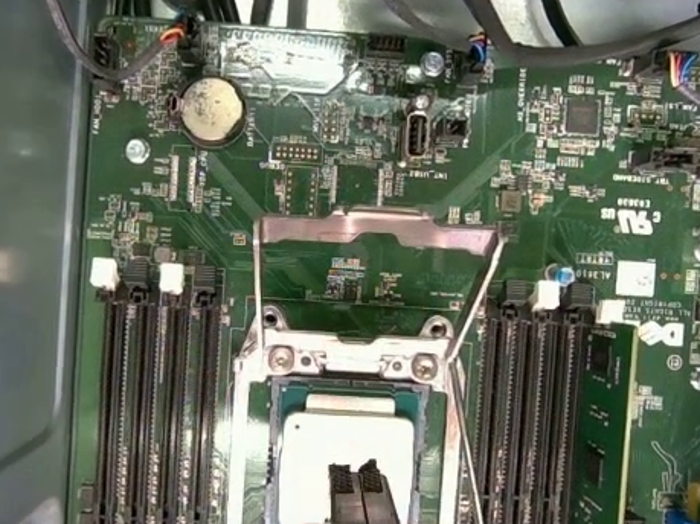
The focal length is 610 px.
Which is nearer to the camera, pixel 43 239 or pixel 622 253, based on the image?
pixel 43 239

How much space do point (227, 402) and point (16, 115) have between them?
0.105 m

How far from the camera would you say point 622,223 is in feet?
0.681

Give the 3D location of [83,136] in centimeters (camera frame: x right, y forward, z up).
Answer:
(-8.6, 19.1, 4.0)

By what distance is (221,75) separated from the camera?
0.650ft

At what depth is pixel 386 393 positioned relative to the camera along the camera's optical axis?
0.195 metres

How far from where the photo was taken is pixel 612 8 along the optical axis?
0.222 m

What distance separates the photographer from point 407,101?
0.664 feet

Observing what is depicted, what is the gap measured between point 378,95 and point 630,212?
9.3 centimetres

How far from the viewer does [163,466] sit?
19.2 cm

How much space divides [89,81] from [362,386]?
5.20 inches

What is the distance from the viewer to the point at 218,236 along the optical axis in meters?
0.197

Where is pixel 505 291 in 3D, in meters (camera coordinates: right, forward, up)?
(0.049, 0.194, -0.010)

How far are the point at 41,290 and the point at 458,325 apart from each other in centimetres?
12.8

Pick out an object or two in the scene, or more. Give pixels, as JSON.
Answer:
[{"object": "open cpu cover", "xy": [377, 226]}]

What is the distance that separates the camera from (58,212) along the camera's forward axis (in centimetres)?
18.0

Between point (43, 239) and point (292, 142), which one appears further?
point (292, 142)
